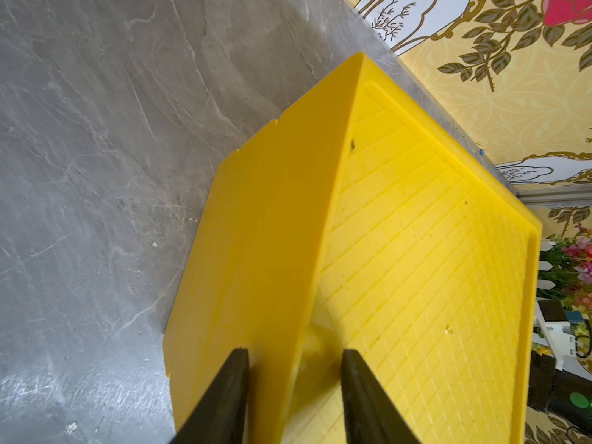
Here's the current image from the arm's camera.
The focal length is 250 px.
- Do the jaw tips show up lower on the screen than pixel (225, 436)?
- no
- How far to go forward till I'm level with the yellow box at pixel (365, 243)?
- 2.7 centimeters
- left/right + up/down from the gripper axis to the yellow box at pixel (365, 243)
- 3.1 centimeters right, then 3.3 centimeters up
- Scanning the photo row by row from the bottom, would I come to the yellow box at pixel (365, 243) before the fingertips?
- no
